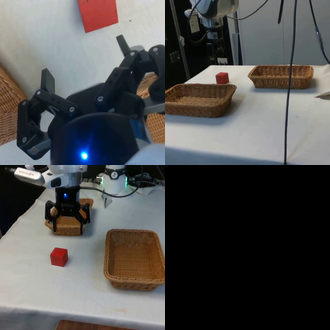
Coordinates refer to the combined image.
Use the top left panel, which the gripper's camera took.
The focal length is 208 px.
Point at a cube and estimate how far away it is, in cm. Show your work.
Pixel: (98, 13)
Edges: (81, 16), (116, 8)
Size in the image = √((116 − 81)² + (16 − 8)²) = 36 px
Physical size ≈ 5.0 cm
Depth = focal length × physical size / size in the image = 208 × 5.0 / 36 = 28.9 cm
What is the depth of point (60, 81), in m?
0.428
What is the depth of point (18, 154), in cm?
56.6
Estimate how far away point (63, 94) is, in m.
0.448
